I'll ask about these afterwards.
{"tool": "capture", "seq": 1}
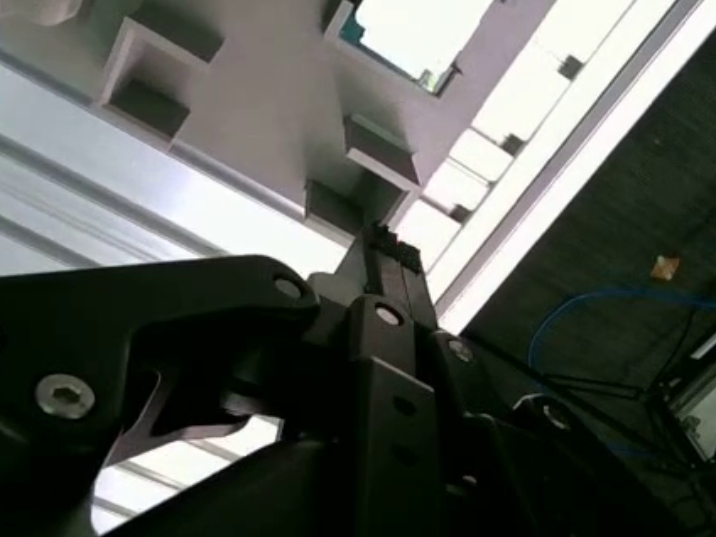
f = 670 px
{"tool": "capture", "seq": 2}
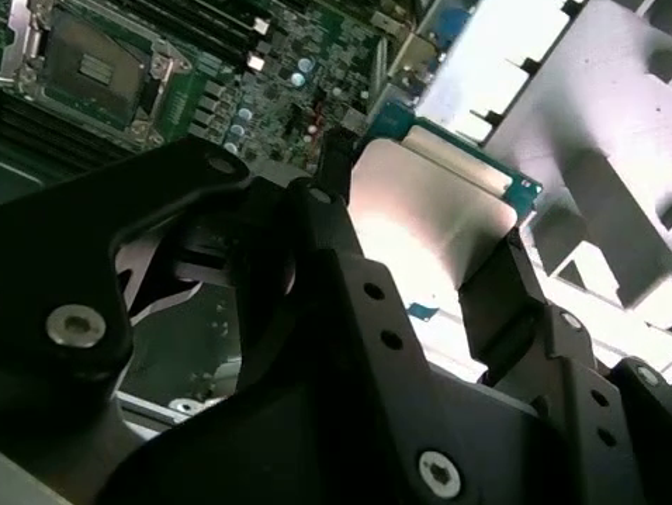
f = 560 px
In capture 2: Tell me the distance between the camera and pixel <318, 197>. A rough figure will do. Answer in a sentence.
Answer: Its depth is about 11 centimeters.
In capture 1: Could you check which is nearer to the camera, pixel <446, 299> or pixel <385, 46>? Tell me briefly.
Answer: Should be pixel <385, 46>.
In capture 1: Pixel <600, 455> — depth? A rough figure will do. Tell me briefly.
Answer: Close to 12 centimeters.
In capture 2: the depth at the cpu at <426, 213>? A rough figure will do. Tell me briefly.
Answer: Close to 14 centimeters.
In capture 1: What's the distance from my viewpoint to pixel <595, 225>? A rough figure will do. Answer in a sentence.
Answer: It's 123 centimeters away.
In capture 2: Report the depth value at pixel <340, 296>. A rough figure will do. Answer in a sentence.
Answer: It's about 8 centimeters away.
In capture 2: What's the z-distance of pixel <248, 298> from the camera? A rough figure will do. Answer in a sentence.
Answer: I'd say 11 centimeters.
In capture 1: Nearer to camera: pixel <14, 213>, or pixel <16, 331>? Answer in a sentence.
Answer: Pixel <16, 331> is nearer the lens.
